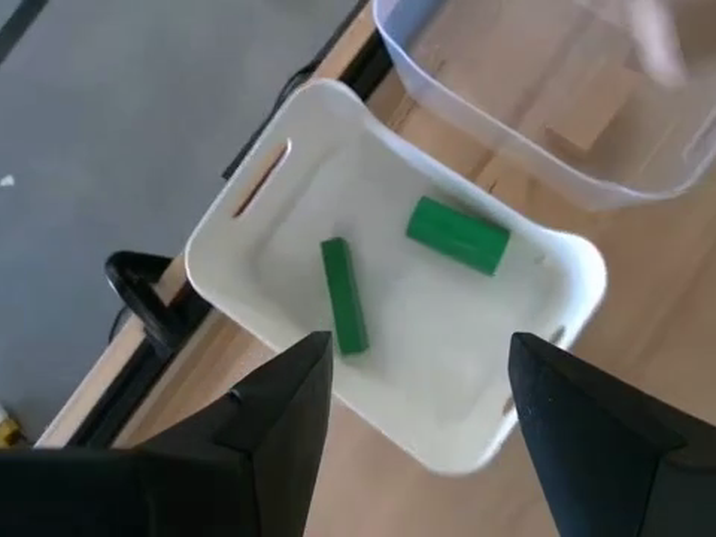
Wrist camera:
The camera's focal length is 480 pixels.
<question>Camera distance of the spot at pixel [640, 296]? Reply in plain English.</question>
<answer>From where the picture was taken, the spot at pixel [640, 296] is about 30.1 cm away.</answer>
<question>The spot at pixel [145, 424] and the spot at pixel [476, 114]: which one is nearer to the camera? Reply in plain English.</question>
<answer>Depth-wise, of the spot at pixel [145, 424] and the spot at pixel [476, 114], the nearer is the spot at pixel [476, 114].</answer>
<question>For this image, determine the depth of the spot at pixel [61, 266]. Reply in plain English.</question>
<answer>The spot at pixel [61, 266] sits 134.3 cm from the camera.</answer>
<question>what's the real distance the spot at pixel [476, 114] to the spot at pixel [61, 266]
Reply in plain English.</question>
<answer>Between the spot at pixel [476, 114] and the spot at pixel [61, 266], the distance is 137.3 cm.</answer>
